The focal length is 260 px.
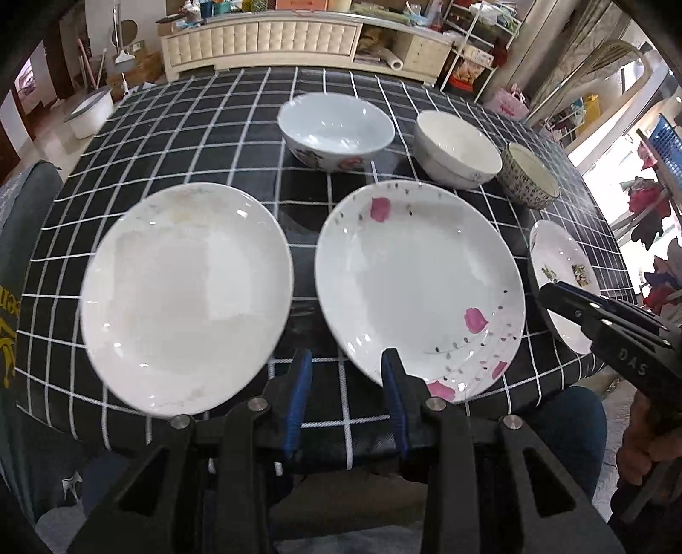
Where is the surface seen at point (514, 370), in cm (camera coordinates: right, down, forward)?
(16.2, 8.0, 20.1)

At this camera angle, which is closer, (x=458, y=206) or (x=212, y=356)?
(x=212, y=356)

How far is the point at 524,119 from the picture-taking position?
1.254m

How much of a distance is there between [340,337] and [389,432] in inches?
3.30

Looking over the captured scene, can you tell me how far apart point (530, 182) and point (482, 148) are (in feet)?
0.243

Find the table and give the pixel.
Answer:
(205, 124)

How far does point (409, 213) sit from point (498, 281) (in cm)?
10.4

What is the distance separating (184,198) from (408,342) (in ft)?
0.685

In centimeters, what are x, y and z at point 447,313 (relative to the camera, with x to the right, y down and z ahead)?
(8.5, 2.2, 20.6)

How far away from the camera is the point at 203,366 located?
0.490ft

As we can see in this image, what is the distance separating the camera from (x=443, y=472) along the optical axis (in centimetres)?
4.7

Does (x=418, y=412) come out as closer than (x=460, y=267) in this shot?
Yes

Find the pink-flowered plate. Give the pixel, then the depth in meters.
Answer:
(420,279), 0.213 meters

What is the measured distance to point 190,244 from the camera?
0.180m

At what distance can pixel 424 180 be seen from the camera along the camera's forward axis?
27.0cm

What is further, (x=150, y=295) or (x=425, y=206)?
(x=425, y=206)

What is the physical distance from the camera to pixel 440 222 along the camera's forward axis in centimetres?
22.9

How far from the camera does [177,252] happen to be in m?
0.176

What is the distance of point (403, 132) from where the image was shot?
304 millimetres
